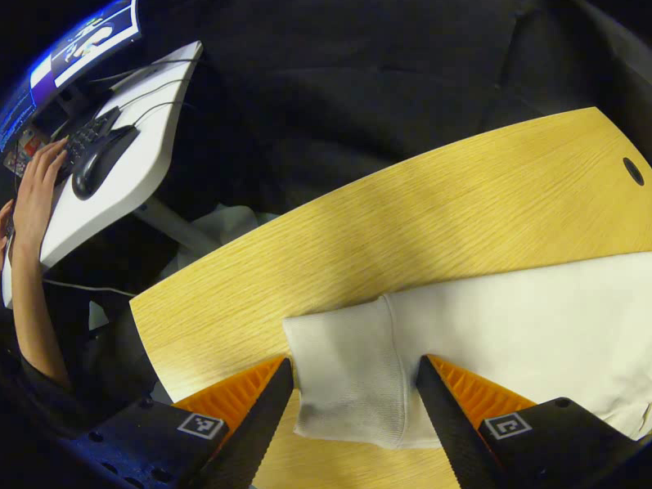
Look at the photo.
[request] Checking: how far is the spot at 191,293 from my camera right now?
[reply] That's 165 mm.
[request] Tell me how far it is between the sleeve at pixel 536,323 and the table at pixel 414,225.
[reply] 117 mm
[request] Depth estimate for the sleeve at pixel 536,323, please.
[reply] Roughly 126 mm from the viewpoint.
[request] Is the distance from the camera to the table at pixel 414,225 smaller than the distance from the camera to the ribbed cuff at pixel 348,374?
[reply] No.
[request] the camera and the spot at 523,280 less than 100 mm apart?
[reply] No.
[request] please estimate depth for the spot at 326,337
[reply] It's about 143 mm away.
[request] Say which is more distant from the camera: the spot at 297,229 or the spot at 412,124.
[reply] the spot at 412,124
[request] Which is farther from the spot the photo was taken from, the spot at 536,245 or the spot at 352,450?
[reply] The spot at 536,245, I'd say.
